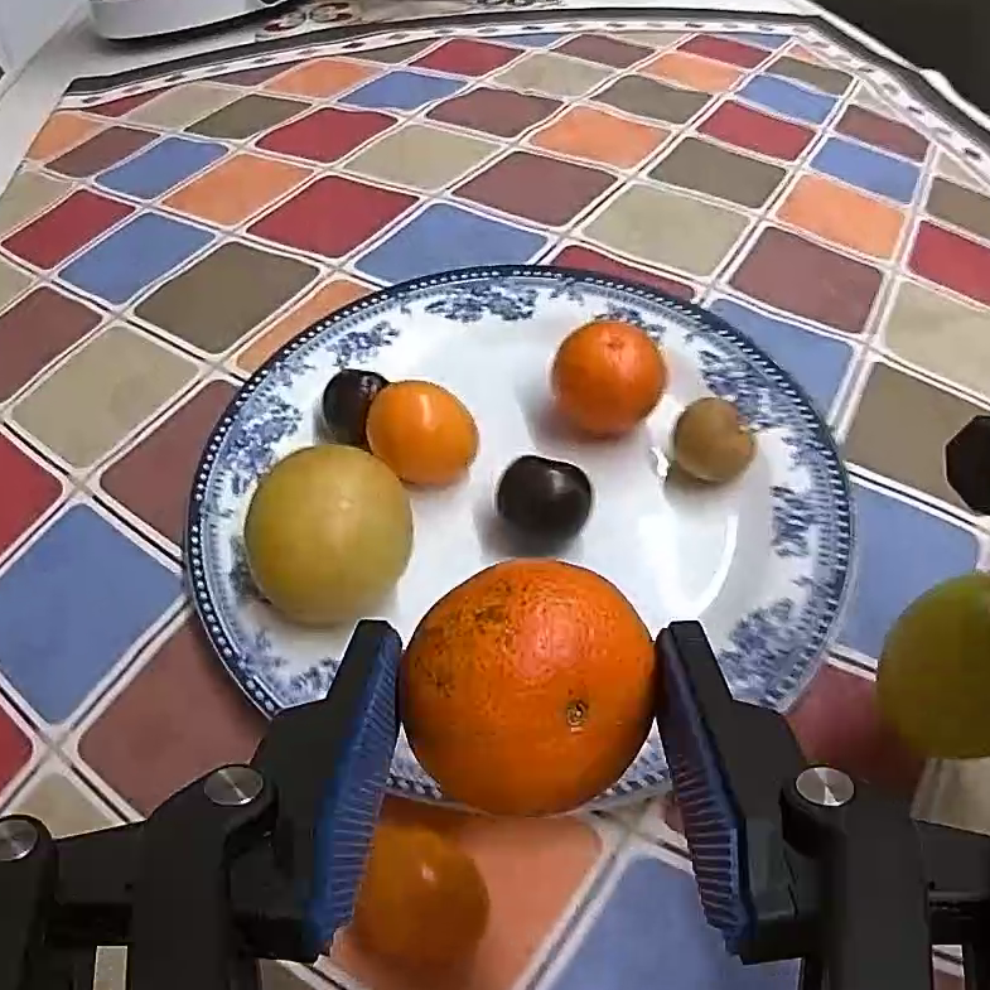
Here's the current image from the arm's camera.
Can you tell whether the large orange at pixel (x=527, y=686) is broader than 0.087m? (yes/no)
no
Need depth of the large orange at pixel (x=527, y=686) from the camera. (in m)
0.101m
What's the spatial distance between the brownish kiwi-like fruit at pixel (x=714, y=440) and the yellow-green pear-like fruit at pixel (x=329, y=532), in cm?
12.5cm
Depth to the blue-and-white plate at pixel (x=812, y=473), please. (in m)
0.252m
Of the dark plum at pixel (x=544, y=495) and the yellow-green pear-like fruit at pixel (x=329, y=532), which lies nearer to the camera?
the yellow-green pear-like fruit
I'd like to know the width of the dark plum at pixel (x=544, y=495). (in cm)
2.8cm
